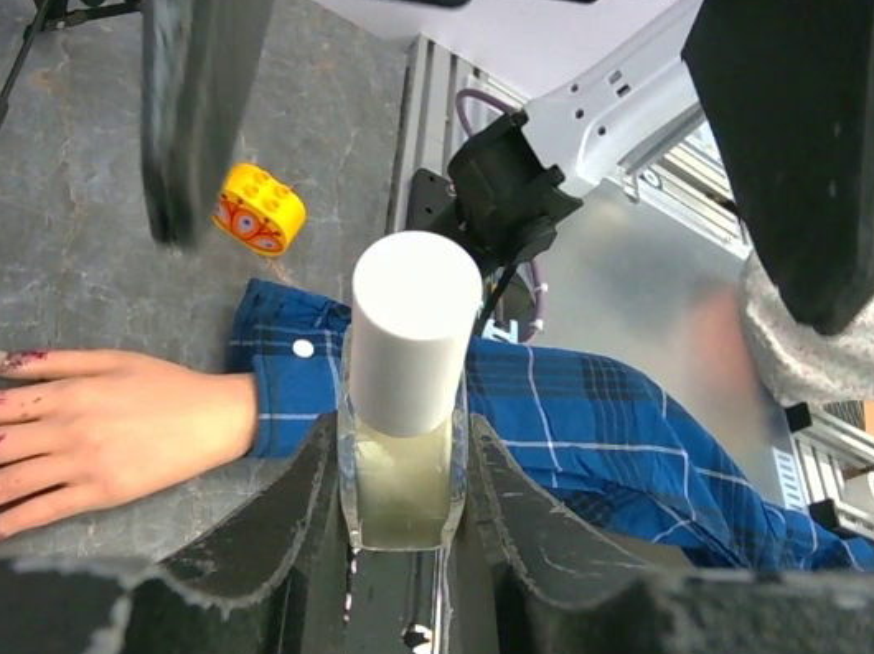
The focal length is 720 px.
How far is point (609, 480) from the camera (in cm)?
50.3
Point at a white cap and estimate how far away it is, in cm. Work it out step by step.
Position in the image: (416, 284)
Endpoints: (351, 330), (468, 338)
Apparent span = sqrt((468 - 351)**2 + (338 - 330)**2) = 117 px
Physical span ~ 1.4 cm
Distance from the camera = focal length * physical span / apparent span = 720 * 1.4 / 117 = 8.6 cm
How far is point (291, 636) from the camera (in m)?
0.063
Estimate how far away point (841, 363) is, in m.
0.727
